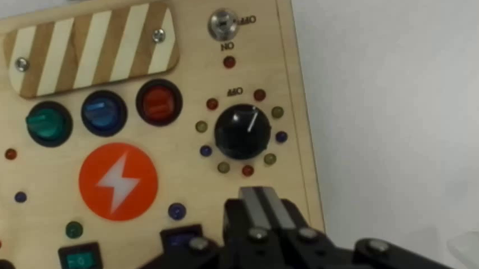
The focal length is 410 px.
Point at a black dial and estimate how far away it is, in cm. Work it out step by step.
Position in the image: (243, 129)
Edge pixels: (214, 131), (270, 131)
Size in the image = 270 - 214 = 56 px
True size ~ 2.6 cm
Distance from the camera = focal length * true size / size in the image = 410 * 2.6 / 56 = 19.0 cm
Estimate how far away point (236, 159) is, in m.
0.20
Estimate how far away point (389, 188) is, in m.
0.23
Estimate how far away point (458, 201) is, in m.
0.23
